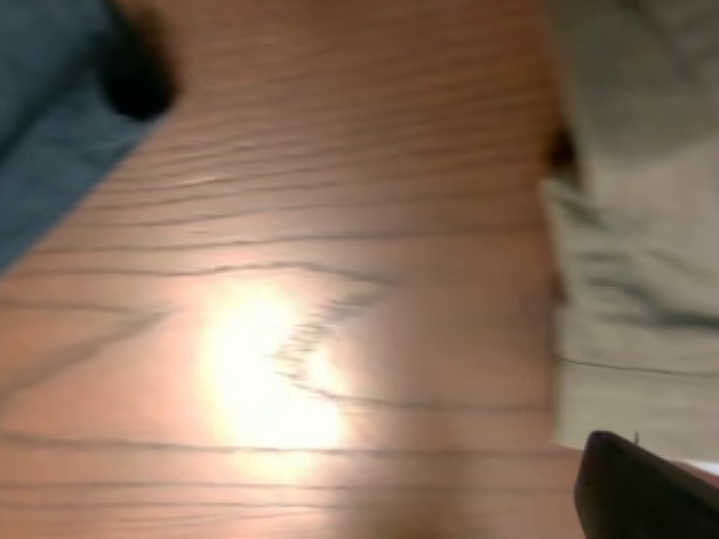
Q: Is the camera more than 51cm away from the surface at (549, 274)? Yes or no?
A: no
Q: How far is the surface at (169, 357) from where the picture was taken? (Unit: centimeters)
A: Estimated at 23.1cm.
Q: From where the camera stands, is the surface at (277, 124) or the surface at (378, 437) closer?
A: The surface at (277, 124), I think.
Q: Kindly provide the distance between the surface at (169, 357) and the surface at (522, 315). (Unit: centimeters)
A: Best guess: 13.0cm.
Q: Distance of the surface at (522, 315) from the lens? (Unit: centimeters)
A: I'd estimate 22.2cm.
